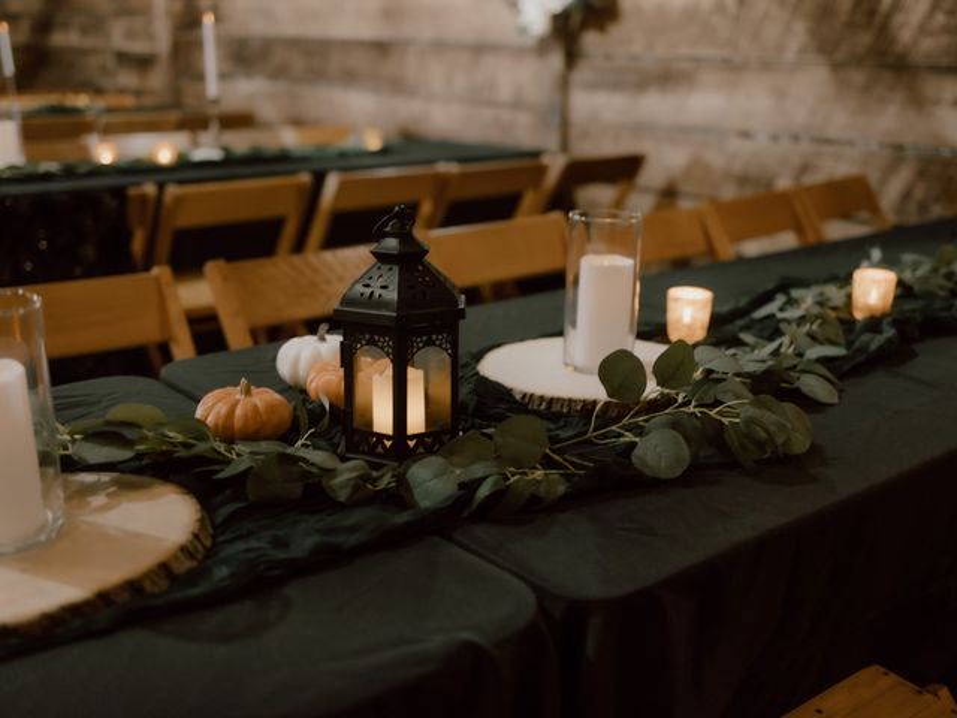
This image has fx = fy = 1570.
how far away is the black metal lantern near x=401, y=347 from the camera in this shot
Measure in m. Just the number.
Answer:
1.6
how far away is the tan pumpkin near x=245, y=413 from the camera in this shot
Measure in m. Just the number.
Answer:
1.7
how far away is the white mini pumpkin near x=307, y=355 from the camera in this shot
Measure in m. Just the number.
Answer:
1.8
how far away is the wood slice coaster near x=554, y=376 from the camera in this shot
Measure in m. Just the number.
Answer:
1.9
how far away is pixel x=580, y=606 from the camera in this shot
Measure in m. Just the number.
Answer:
1.4
